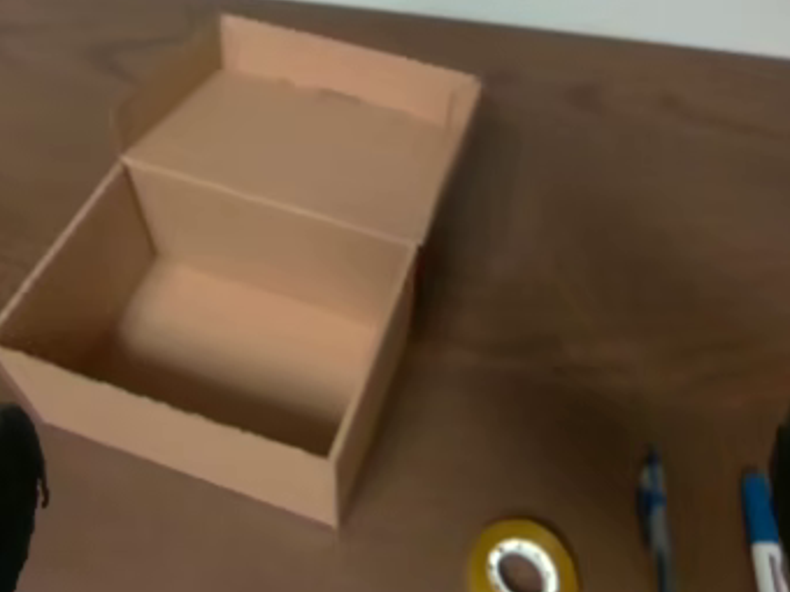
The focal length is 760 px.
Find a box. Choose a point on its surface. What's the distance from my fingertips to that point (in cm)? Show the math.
Where the fingertips would meet: at (398, 463), depth ~ 9.5 cm
Box: at (198, 333), depth ~ 49.4 cm
Ahead = object depth - fingertip depth = 49.4 - 9.5 = 39.9 cm
Right of the fingertips ~ -13.2 cm
Down from the fingertips ~ 6.2 cm
Distance = sqrt(ahead**2 + right**2 + down**2) = sqrt(39.9**2 + (-13.2)**2 + 6.2**2) = 42.5 cm
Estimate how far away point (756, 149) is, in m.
0.616
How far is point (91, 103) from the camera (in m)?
0.623
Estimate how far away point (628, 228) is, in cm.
56.2
